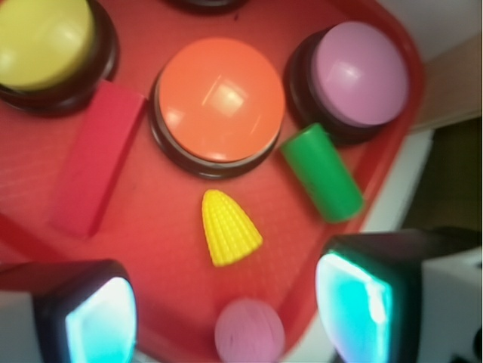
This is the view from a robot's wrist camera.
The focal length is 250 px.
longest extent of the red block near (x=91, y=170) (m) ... 0.091
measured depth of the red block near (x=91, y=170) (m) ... 0.143
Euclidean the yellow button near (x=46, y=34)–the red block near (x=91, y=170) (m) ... 0.076
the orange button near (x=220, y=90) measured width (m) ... 0.071
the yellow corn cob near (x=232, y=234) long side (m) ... 0.041
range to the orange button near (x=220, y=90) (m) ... 0.137
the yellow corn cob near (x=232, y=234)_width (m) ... 0.028
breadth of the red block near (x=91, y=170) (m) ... 0.030
